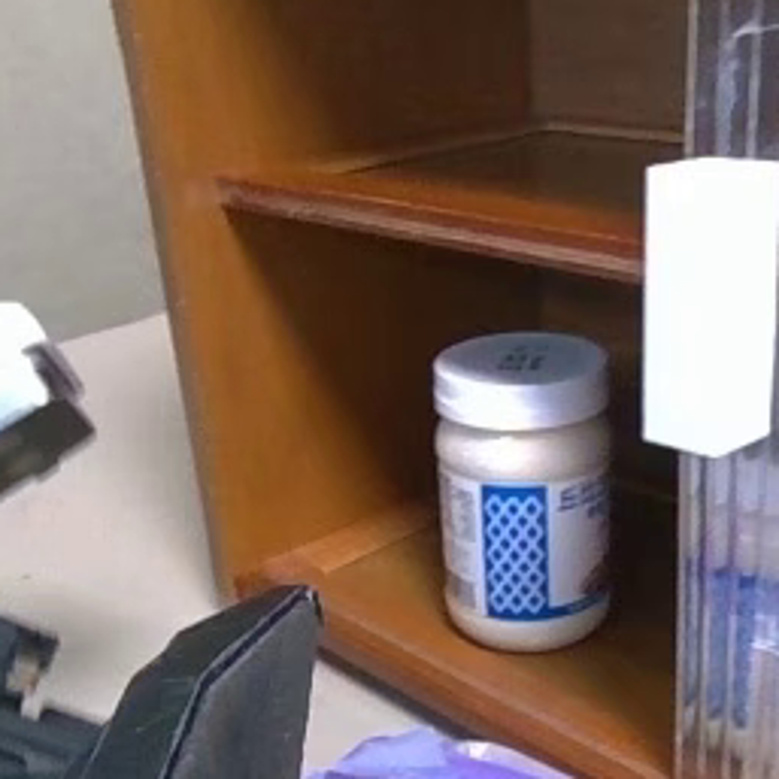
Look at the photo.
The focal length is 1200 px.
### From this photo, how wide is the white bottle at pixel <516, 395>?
approximately 50mm

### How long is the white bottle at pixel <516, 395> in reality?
approximately 98mm

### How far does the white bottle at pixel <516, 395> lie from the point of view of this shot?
approximately 339mm

